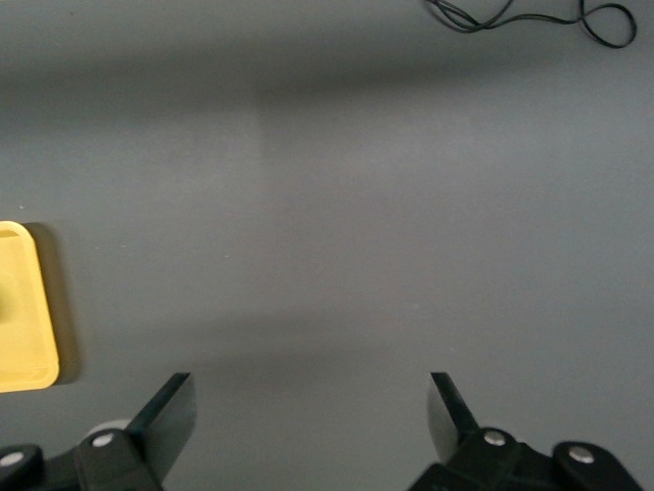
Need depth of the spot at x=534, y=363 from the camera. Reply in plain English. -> The distance from the camera to the spot at x=534, y=363 comes out to 59.0 centimeters.
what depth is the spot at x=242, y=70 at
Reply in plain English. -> The camera is separated from the spot at x=242, y=70 by 55.9 centimeters.
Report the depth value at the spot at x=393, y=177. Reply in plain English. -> The distance between the lens and the spot at x=393, y=177 is 56.6 centimeters.
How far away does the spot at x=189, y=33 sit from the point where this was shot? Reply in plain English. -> The z-distance from the camera to the spot at x=189, y=33 is 55.7 centimeters.
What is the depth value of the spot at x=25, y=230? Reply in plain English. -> The z-distance from the camera to the spot at x=25, y=230 is 58.3 centimeters.
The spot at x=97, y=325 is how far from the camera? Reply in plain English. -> The depth of the spot at x=97, y=325 is 62.5 centimeters.
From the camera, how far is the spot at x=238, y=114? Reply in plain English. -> From the lens, the spot at x=238, y=114 is about 56.8 centimeters away.
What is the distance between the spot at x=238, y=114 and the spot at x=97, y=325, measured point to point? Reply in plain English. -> The distance of the spot at x=238, y=114 from the spot at x=97, y=325 is about 40.0 centimeters.
